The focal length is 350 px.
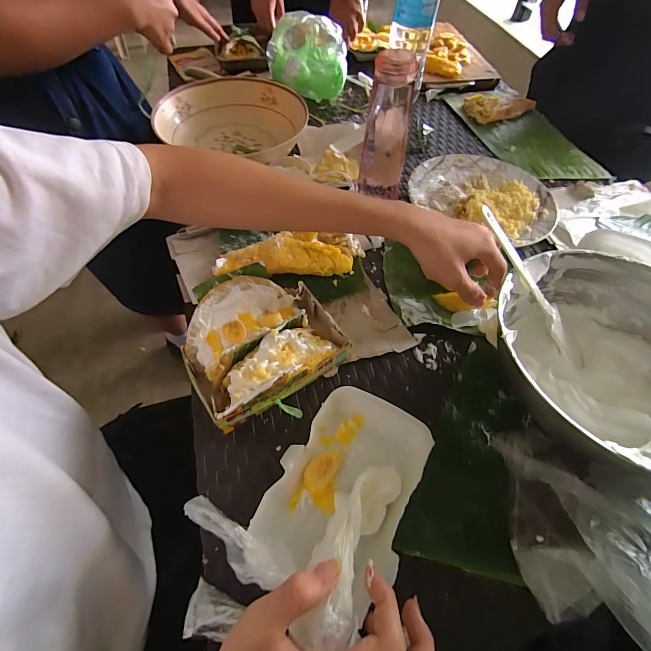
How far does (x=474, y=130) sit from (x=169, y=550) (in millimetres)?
900

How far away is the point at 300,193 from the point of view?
34.2 cm

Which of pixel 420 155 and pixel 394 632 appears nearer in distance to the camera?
pixel 394 632

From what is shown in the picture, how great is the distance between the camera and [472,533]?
30.9 cm

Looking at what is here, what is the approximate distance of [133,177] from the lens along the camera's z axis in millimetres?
296

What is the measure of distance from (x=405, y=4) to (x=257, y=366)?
687 millimetres

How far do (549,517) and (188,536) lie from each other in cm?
46.0

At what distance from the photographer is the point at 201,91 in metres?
0.647

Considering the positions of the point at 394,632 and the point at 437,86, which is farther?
the point at 437,86

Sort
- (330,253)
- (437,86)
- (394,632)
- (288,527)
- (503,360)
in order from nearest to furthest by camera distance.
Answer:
(394,632), (288,527), (503,360), (330,253), (437,86)

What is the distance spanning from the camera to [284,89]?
63.9cm

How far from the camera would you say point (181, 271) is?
46.7 cm

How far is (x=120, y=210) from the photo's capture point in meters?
0.297

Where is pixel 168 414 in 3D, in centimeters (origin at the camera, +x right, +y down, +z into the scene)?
(-25.7, 14.6, 57.9)

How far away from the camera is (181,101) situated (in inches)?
24.45

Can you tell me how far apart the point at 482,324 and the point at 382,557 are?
28.1 cm

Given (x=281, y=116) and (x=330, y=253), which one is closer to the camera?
(x=330, y=253)

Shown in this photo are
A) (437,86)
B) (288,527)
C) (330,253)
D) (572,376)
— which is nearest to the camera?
(288,527)

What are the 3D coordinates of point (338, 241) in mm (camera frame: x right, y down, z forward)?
(19, -117, 489)

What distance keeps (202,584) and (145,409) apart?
0.375m

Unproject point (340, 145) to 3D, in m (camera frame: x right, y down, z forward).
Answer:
(0.026, -0.311, 0.612)

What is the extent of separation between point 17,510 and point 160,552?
292mm

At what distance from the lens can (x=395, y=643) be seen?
0.216 meters
